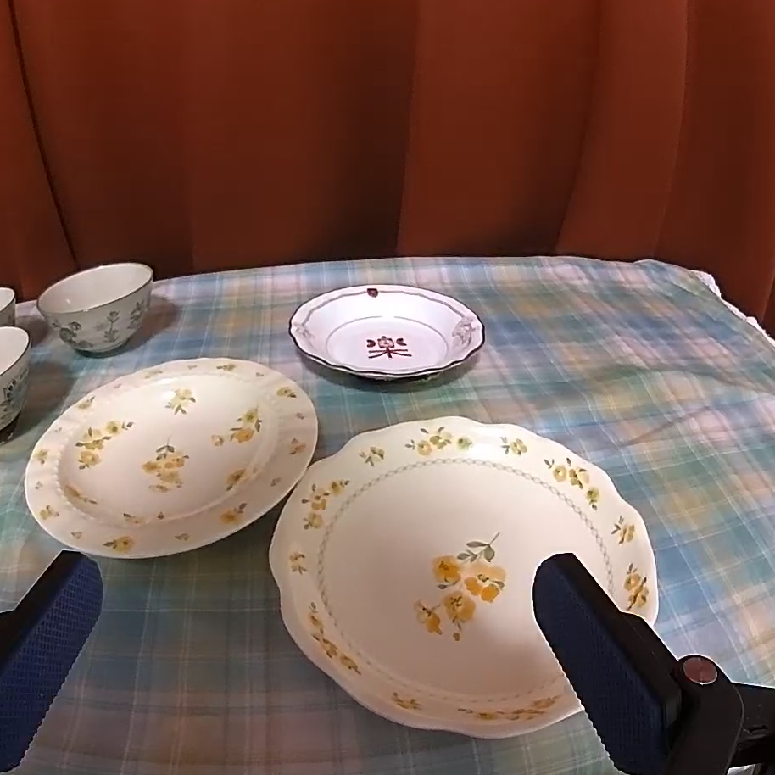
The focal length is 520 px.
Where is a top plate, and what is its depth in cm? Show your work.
Pixel: (378, 330)
Endpoints: (291, 331), (483, 331)
Span in the image = 483 − 291 = 192 px
Real span ≈ 17.2 cm
Distance = focal length × real span ÷ span in the image = 520 × 17.2 ÷ 192 = 46.6 cm
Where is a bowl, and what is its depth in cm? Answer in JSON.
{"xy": [96, 311], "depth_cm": 44.4}
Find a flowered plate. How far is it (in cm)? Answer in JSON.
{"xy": [411, 540], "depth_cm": 29.7}
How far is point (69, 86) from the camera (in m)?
0.472
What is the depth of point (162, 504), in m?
0.323
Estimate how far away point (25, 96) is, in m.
0.466
